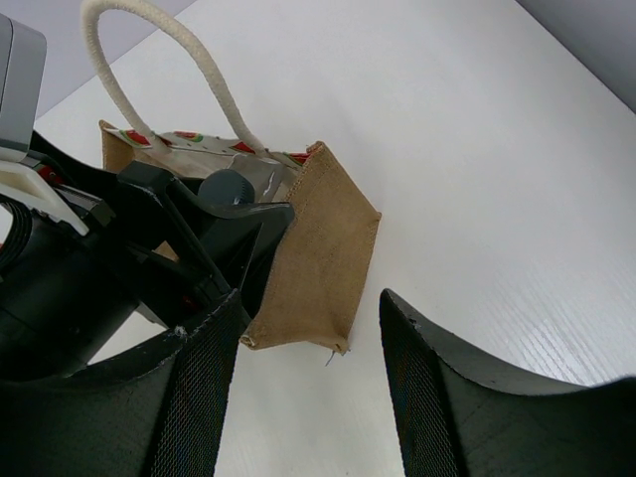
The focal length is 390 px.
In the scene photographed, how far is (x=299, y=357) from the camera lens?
1.215 feet

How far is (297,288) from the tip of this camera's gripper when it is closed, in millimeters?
134

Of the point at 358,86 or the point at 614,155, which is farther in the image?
the point at 358,86

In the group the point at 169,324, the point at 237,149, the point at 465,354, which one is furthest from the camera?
the point at 237,149

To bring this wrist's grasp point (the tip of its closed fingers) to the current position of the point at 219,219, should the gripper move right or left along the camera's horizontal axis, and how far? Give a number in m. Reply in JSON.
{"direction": "left", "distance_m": 0.040}

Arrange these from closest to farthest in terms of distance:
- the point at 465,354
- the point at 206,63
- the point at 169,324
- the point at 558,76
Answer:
the point at 465,354, the point at 169,324, the point at 206,63, the point at 558,76

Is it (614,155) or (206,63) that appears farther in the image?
(614,155)

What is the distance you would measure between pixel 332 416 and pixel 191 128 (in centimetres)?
39.3

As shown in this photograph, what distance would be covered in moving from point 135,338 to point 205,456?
0.39m

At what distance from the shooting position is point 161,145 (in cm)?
32.5

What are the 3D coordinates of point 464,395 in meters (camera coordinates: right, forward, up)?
(0.025, 0.065, -0.026)

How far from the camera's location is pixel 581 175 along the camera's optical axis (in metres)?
0.33

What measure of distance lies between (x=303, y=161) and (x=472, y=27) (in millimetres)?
297

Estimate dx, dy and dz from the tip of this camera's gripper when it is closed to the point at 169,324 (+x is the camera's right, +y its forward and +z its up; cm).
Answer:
(-6.6, 3.3, -1.9)

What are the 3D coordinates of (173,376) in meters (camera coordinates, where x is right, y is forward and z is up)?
(-0.029, 0.077, -0.027)

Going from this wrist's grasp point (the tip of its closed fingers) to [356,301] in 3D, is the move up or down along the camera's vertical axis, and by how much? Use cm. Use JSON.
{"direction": "down", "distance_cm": 3.5}

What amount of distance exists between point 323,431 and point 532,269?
22.7cm

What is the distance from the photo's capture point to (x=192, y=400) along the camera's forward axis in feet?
0.29

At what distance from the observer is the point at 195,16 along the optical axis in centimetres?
58.1

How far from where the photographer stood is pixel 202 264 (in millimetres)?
162

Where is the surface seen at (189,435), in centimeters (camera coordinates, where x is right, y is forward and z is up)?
(-2.9, 8.7, -4.4)

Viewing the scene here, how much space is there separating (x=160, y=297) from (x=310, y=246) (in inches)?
5.02

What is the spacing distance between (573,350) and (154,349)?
31.9 centimetres

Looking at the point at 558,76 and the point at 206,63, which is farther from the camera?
the point at 558,76

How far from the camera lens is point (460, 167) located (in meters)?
0.37

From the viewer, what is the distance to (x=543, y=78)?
0.37 m

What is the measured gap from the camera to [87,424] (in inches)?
2.02
